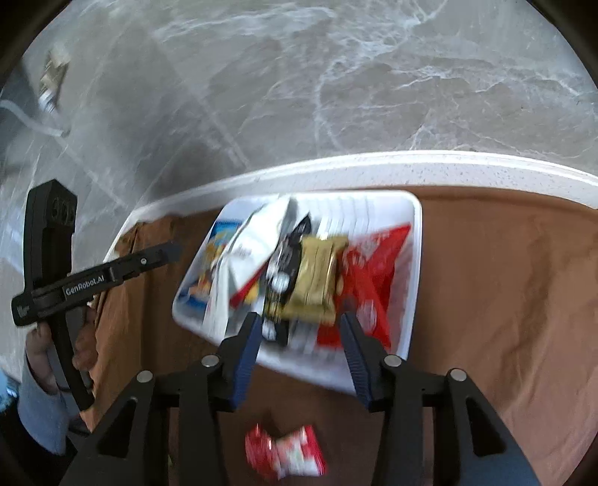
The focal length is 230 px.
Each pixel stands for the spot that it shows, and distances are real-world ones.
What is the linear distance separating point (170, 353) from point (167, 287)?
0.119m

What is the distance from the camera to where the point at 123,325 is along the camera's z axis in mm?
345

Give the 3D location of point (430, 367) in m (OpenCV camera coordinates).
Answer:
(0.107, 0.089, 0.151)

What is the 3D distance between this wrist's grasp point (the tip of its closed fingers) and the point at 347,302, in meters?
0.055

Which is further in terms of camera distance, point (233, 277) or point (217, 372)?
point (233, 277)

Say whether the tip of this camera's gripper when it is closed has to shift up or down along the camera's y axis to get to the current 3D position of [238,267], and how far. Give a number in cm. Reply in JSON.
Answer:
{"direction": "up", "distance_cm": 2.8}

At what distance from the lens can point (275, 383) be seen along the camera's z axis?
0.642ft

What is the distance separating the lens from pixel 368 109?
7.09 inches

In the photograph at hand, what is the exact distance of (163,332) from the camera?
290mm

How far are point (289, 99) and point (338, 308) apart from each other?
0.671 feet

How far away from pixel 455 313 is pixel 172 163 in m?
0.429

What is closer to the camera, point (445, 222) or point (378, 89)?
point (378, 89)

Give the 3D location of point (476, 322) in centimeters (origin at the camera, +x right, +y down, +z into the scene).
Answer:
(15.3, 5.5, 14.9)

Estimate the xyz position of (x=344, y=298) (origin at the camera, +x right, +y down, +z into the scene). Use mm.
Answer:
(35, 31, 175)

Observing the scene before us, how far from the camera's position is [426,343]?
0.163 meters

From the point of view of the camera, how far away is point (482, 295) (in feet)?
0.514

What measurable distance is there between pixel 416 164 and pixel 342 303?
16.3 cm

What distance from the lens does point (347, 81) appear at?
15.9cm

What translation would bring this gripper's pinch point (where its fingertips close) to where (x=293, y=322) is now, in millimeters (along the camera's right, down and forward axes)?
(-8, 26, 90)

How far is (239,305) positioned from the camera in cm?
22.1

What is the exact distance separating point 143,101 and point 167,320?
326mm

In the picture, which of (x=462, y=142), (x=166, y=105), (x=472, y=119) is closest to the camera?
(x=472, y=119)

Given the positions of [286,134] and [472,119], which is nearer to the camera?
[472,119]

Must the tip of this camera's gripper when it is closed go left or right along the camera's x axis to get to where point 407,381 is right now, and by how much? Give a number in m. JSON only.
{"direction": "right", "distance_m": 0.035}

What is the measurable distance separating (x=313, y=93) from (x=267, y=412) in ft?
1.016

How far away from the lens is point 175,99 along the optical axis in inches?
7.91

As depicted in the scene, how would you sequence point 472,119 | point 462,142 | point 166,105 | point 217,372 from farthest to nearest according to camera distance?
1. point 166,105
2. point 462,142
3. point 472,119
4. point 217,372
